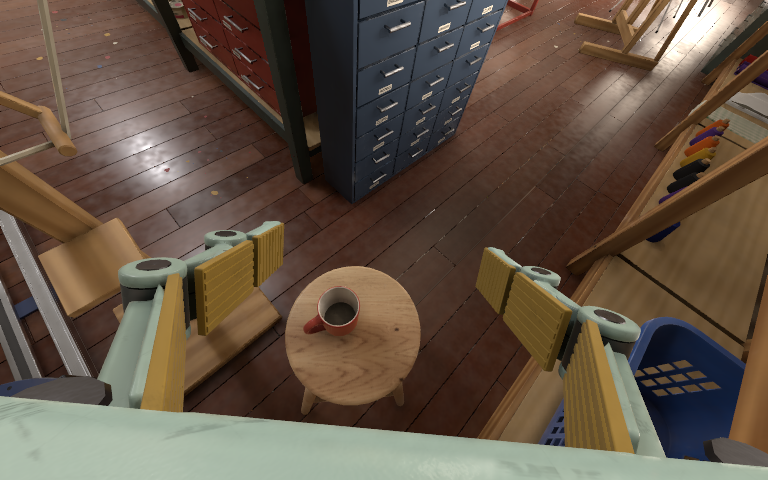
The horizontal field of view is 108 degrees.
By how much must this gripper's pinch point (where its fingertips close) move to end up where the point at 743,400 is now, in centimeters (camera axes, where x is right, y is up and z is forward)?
(37.4, -15.2, 9.1)

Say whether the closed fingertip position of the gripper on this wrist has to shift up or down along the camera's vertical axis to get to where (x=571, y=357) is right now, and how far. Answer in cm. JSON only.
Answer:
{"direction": "down", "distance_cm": 3.5}

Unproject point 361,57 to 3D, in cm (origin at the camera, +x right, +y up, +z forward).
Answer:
(-6.2, 50.1, 76.7)

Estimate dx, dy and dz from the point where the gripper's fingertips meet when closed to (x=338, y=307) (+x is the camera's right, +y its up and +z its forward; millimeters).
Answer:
(-99, -134, 415)

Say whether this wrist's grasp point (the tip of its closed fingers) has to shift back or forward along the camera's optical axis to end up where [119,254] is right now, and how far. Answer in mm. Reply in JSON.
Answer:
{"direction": "forward", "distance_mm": 361}

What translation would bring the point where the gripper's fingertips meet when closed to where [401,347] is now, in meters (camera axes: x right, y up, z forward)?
(0.038, -0.214, 0.395)

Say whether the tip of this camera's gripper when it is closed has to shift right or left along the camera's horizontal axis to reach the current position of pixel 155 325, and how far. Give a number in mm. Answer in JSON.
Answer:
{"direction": "left", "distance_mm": 62}

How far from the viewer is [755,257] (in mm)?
1153

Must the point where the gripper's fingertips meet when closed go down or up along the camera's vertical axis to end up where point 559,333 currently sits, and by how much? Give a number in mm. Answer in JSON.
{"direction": "down", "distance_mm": 27}

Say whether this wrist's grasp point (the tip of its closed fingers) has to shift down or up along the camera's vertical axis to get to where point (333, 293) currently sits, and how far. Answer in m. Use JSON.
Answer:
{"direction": "down", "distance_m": 0.093}

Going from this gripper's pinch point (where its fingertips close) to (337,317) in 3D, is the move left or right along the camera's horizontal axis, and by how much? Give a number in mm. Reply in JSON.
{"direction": "left", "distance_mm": 100}

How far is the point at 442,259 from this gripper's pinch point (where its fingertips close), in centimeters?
105.6

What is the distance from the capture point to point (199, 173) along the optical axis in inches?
51.59

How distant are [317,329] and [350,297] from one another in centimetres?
9.2

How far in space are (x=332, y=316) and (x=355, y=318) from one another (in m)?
0.104

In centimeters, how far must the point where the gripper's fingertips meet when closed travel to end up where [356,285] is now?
46.6

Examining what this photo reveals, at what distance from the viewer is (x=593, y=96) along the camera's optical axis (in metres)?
2.009

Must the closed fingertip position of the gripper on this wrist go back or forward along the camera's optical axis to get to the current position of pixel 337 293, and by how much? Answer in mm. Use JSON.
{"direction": "forward", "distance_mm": 371}

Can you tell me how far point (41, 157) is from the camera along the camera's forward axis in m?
1.261

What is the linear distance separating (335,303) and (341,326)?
4.49 inches
